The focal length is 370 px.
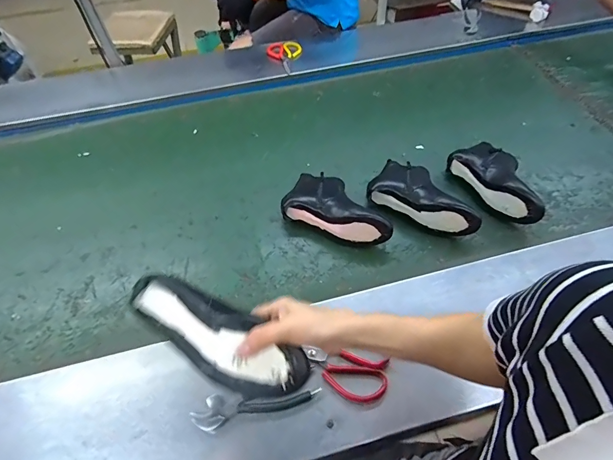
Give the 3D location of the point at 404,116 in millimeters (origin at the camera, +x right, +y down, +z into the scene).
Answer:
(275, -317, 1014)

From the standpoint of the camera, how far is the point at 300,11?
1.306 meters

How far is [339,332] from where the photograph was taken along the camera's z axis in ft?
1.306

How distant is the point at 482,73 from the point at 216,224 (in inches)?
35.25

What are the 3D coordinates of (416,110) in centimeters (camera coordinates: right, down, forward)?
(31.2, -34.0, 103.0)

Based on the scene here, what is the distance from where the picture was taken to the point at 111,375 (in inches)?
23.63

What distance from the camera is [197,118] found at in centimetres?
104.5

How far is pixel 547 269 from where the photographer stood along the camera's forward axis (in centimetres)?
65.2

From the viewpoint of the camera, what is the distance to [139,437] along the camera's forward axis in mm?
546

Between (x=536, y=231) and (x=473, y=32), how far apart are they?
81.0 cm

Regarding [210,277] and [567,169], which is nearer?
[210,277]

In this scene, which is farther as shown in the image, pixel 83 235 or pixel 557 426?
pixel 83 235

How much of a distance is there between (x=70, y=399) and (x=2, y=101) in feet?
3.337

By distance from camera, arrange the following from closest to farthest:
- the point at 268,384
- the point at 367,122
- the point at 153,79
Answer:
the point at 268,384, the point at 367,122, the point at 153,79

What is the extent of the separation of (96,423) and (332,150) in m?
0.729

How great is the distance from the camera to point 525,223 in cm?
73.9

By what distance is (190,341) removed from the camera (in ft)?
1.344

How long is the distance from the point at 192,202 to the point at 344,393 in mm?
538

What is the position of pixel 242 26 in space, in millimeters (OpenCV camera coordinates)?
(-242, -767, 1383)

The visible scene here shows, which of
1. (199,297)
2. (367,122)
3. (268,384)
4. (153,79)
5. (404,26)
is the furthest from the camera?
(404,26)

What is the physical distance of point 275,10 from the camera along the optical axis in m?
1.354

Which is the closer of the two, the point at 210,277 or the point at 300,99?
the point at 210,277

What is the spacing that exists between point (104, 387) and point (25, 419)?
0.378 ft
